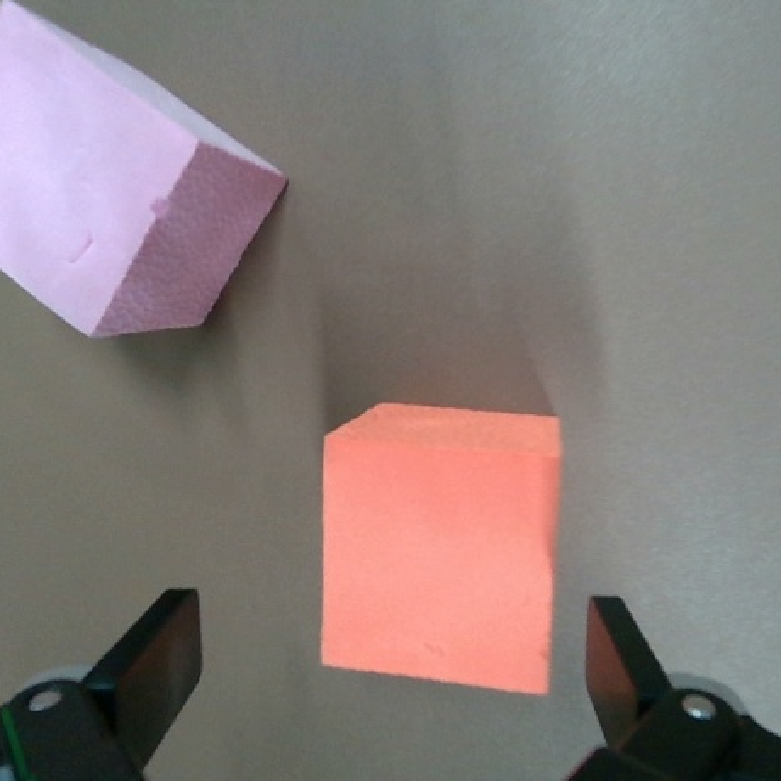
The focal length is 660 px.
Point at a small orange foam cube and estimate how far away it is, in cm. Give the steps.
Position in the image: (440, 496)
Endpoints: (324, 541), (553, 553)
Size in the image = √((553 - 324)² + (553 - 541)²) = 229 px
Real size ≈ 5.7 cm
Distance = focal length × real size / size in the image = 660 × 5.7 / 229 = 16.4 cm
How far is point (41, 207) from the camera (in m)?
0.166
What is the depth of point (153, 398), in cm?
23.4
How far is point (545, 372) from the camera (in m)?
0.211
